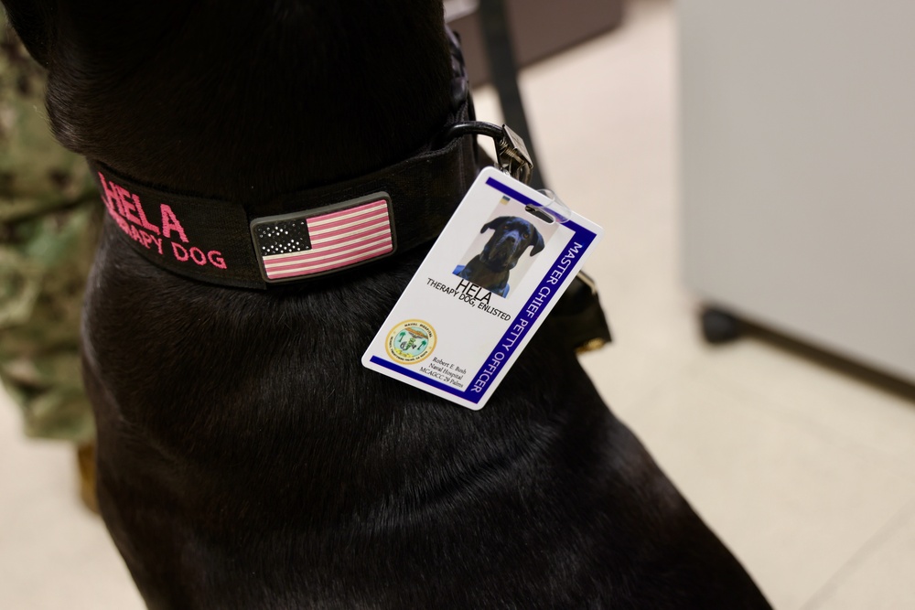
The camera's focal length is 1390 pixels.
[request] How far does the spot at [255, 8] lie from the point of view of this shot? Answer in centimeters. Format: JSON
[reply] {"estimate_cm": 46.4}
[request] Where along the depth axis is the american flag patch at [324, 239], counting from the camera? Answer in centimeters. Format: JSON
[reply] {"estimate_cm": 50.7}
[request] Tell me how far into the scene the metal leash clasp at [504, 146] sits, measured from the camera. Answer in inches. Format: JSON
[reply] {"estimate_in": 20.8}
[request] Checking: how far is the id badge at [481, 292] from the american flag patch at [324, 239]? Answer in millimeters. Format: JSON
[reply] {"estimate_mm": 64}
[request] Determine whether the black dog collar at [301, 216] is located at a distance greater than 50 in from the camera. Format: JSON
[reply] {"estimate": false}
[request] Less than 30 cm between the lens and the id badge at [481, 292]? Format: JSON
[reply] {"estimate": false}
